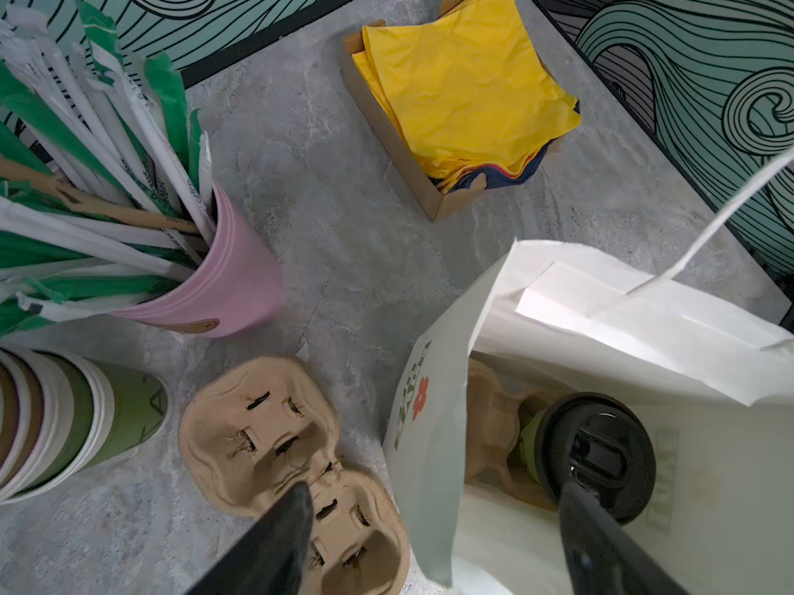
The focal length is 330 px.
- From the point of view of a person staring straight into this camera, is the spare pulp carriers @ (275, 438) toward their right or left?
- Right
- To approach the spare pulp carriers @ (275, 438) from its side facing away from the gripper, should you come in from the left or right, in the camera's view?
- Left
